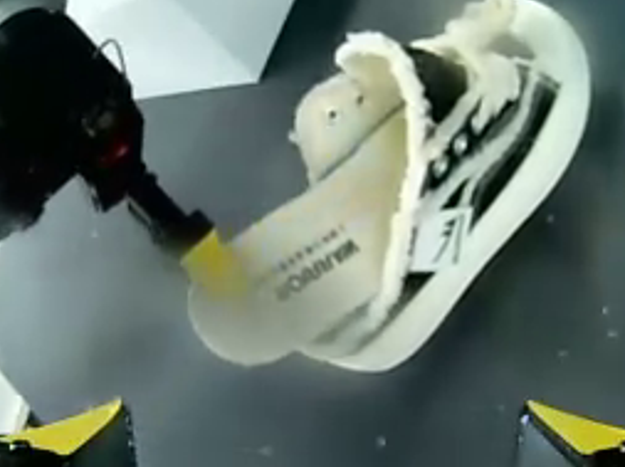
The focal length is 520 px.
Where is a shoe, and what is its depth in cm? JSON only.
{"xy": [438, 139], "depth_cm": 23.8}
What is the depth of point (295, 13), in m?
0.498
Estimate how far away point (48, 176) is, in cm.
23.0
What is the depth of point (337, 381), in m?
0.318
